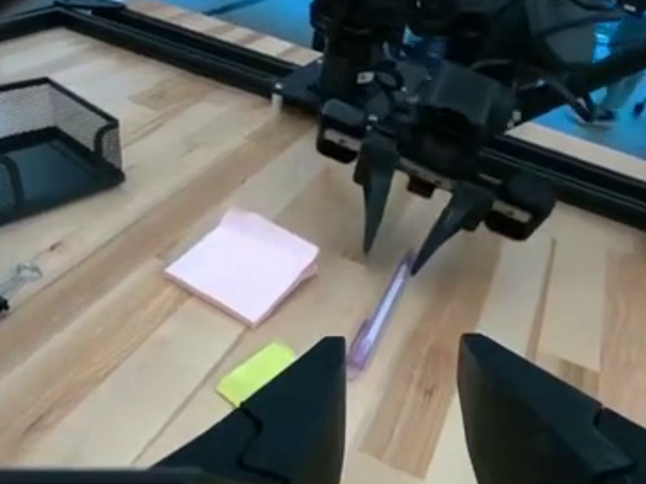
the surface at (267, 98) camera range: 64.8 cm
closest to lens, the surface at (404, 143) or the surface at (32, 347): the surface at (32, 347)
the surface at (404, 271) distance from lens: 43.3 cm
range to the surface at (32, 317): 34.5 cm
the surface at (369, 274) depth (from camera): 42.6 cm
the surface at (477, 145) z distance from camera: 40.9 cm
